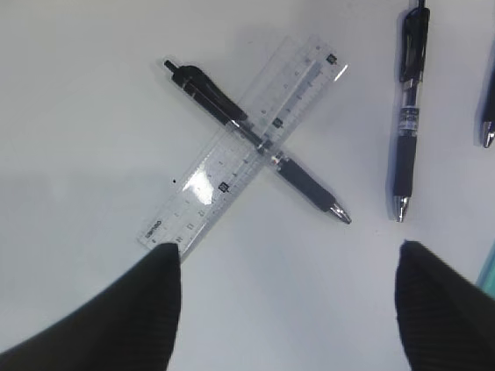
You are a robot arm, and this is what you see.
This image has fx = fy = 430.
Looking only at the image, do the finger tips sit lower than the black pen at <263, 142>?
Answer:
Yes.
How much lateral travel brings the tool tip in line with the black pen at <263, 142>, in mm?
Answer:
Roughly 14 mm left.
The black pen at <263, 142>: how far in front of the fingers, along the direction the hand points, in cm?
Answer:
Roughly 14.6 cm.
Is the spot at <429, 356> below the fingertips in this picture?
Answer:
Yes.
